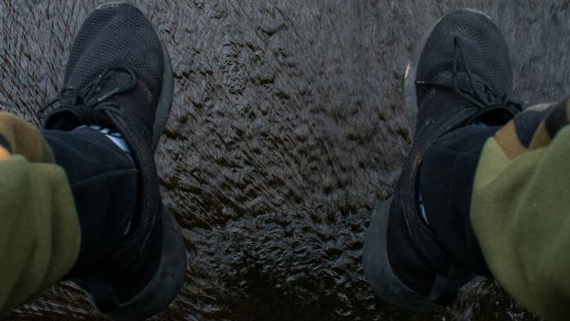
Say the depth of the black running shoe at [437, 111].
Options: 0.287 metres | 0.804 metres | 0.480 metres
0.804 metres

I wonder if the spot at [440, 215] is further away from the camera than the spot at [142, 22].
Options: No | Yes
No

Using depth, how far is the spot at [142, 22] from the black running shoe at [437, 111]?
Options: 0.661 metres | 0.306 metres
0.306 metres

Would the spot at [290, 254] be more than 2 metres from the camera in this shot?
Options: Yes | No
No

How far is the spot at [290, 254] from the spot at [440, 215]?
Options: 0.134 metres | 0.236 metres
0.236 metres

What distance separates the spot at [327, 144] from the camera?
Options: 1.844 metres | 0.870 metres
0.870 metres

